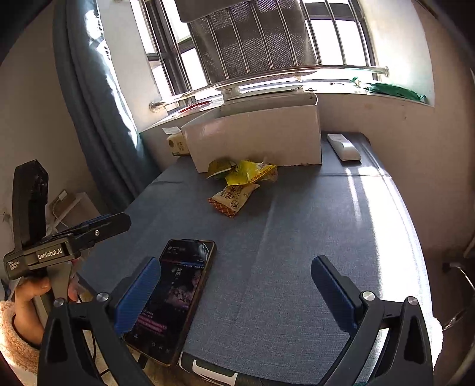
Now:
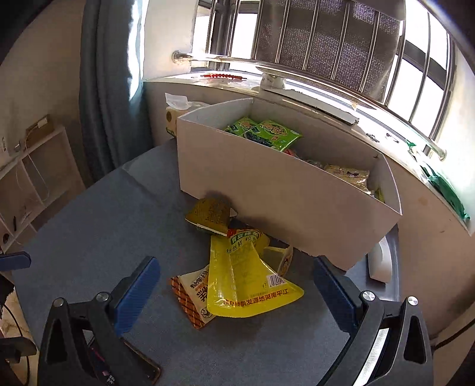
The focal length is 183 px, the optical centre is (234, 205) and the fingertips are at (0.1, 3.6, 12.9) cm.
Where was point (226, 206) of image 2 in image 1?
[226, 160]
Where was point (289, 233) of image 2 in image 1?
[268, 157]
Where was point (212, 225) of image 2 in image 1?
[222, 168]
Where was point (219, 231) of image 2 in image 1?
[226, 168]
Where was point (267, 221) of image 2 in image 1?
[253, 157]
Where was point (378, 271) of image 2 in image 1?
[345, 154]
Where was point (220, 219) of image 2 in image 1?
[224, 164]
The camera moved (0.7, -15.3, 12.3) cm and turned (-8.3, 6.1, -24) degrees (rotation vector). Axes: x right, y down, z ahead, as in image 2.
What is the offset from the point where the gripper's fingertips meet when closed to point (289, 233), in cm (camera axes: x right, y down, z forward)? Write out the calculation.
In image 1: (268, 157)
Lens distortion: small
Without the rotation = (268, 157) rotated by (8.3, -6.1, 24) degrees = (272, 144)
Shift in y = 144 - 233 = -89 px
Pixels from centre = 144 - 205 = -61 px
Depth = (focal length × move down - pixels from centre × move ahead) / shift = (183 × (-15.3) - (-61) × 12.3) / (-89) = (-2799.9 - (-750.3)) / (-89) = -2049.6 / (-89) = 23.0 cm
Right of the camera ≈ 7.2 cm
Down from the camera ≈ 3.7 cm
Offset = (right, down, depth) - fingertips = (7.2, 3.7, 23.0) - (0.1, 3.6, 12.9) = (7.1, 0.1, 10.1) cm
If I closed now, would that point be between the fingertips? no
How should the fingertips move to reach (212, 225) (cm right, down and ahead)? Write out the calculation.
In image 1: (222, 168)
Lens distortion: small
Without the rotation = (222, 168) rotated by (8.3, -6.1, 24) degrees = (225, 134)
Shift in y = 134 - 225 = -91 px
Pixels from centre = 134 - 205 = -71 px
Depth = (focal length × move down - pixels from centre × move ahead) / shift = (183 × (-15.3) - (-71) × 12.3) / (-91) = (-2799.9 - (-873.3)) / (-91) = -1926.6 / (-91) = 21.2 cm
Right of the camera = (x - centre x) × depth / focal length = (212 - 234) × 21.2 / 183 = -2.5 cm
Down from the camera = (y - centre y) × depth / focal length = (225 - 205) × 21.2 / 183 = 2.3 cm
Offset = (right, down, depth) - fingertips = (-2.5, 2.3, 21.2) - (0.1, 3.6, 12.9) = (-2.6, -1.3, 8.3) cm
If I closed now, would that point be between the fingertips? no
